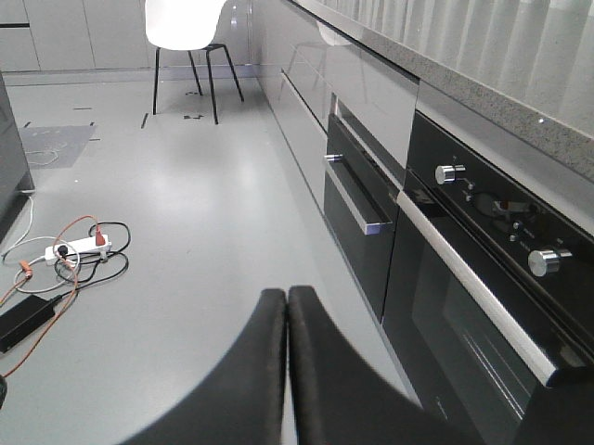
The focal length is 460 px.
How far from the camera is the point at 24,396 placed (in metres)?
1.156

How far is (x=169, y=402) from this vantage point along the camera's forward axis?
3.765ft

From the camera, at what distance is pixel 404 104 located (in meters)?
0.920

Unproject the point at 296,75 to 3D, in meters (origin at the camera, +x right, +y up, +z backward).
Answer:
(0.047, 0.565, -2.019)

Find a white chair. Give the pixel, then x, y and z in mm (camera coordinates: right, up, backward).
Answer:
[189,18], at (-580, 1126, -2788)

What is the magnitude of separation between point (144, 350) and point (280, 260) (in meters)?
0.565

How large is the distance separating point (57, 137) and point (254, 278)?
173.7cm

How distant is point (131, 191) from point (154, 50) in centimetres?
185.4

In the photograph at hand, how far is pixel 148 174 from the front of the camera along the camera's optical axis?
2250 mm

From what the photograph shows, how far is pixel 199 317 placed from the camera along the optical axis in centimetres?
140.2

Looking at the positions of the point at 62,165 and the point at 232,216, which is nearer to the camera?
the point at 232,216

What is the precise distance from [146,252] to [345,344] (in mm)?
1698

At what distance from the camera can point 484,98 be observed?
628 millimetres

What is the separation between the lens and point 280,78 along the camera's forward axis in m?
2.445

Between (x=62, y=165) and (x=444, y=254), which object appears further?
(x=62, y=165)

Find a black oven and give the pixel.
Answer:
(465, 297)

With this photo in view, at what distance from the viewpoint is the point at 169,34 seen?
2.838m

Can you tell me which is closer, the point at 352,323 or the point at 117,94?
the point at 352,323

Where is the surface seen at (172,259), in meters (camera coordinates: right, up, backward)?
(-0.410, -0.201, -1.661)
